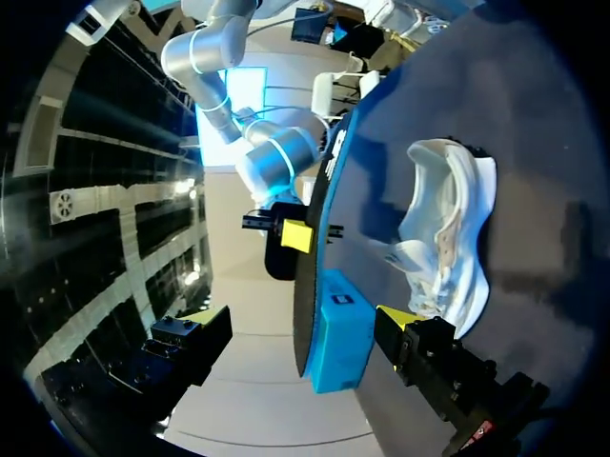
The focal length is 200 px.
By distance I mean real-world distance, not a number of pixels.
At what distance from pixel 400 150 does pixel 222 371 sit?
231.5 centimetres

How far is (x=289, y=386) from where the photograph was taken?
1.546 metres

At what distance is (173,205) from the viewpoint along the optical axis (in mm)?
4915

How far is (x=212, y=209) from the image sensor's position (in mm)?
2364

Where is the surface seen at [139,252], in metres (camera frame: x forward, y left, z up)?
(3.653, 3.938, -0.475)

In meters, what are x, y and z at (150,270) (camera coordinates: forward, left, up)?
(4.022, 3.942, -0.974)

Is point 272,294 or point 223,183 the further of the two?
point 272,294

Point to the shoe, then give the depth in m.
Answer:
(448, 239), 0.160 m

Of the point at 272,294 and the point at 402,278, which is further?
the point at 272,294

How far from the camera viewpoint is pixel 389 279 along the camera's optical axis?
0.435 meters

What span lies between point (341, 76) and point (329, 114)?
482 millimetres

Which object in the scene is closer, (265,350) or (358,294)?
(358,294)

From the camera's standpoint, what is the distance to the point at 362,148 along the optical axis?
591 millimetres

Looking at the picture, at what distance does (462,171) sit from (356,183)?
1.617 ft

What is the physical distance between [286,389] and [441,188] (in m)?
2.035

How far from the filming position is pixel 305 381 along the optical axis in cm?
162.6

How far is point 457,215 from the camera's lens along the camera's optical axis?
15.8 centimetres

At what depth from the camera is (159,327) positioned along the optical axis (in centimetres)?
6.1
